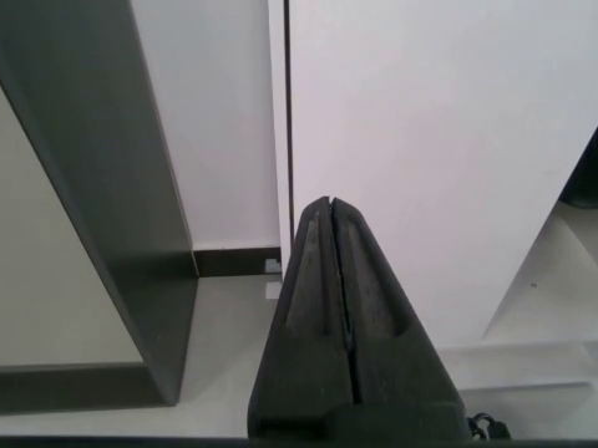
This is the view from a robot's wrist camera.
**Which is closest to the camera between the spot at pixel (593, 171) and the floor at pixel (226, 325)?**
the spot at pixel (593, 171)

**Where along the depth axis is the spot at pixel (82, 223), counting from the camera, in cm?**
35.0 centimetres

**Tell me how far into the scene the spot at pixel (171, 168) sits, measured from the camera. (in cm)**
61.6 centimetres

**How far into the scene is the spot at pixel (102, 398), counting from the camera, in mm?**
566 millimetres

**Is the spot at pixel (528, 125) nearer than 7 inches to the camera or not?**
no

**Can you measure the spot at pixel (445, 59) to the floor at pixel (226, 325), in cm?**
56.3 centimetres

